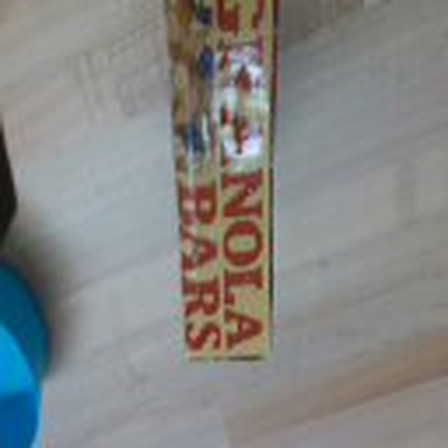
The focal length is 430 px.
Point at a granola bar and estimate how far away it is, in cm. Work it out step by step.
Location: (222, 194)
Endpoints: (176, 180), (271, 180)
Span in the image = 271 - 176 = 95 px
Real span ≈ 3.0 cm
Distance = focal length × real span / span in the image = 430 × 3.0 / 95 = 13.6 cm
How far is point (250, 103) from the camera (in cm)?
13.1
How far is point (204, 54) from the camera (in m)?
0.127
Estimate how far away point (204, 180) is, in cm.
13.8
